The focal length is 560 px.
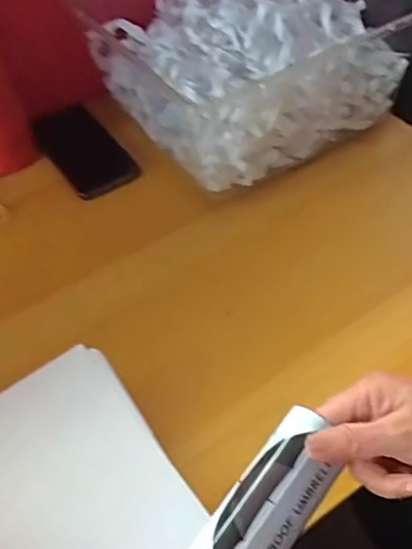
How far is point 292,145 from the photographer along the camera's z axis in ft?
2.03

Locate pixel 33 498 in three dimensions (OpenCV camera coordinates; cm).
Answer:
(-12.2, 16.0, 39.9)

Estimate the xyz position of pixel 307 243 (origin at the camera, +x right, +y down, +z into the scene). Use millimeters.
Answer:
(110, -33, 606)

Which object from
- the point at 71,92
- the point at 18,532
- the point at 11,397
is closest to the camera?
the point at 18,532

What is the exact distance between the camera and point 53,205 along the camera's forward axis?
64.3cm

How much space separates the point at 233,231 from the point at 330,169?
0.14 m

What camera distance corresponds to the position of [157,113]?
23.72 inches

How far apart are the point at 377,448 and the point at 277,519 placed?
7.2 centimetres

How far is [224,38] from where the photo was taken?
1.953 ft

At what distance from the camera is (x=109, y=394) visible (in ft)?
1.45

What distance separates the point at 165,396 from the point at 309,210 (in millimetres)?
263

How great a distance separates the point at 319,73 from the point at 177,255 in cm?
23.5

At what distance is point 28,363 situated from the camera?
0.55 metres

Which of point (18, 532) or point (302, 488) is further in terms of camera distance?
point (18, 532)

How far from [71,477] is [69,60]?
0.57 meters

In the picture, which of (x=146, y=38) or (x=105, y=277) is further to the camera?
(x=146, y=38)

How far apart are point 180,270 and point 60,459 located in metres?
0.22

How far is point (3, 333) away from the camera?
1.867 feet

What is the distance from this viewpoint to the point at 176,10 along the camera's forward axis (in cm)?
68.0

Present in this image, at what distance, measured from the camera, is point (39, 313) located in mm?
576

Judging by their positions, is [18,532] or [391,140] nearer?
[18,532]

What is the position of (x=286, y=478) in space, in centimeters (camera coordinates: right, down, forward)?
(4.8, 12.1, 32.1)

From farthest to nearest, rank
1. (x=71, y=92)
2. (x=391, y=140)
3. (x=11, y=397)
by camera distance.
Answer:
(x=71, y=92)
(x=391, y=140)
(x=11, y=397)
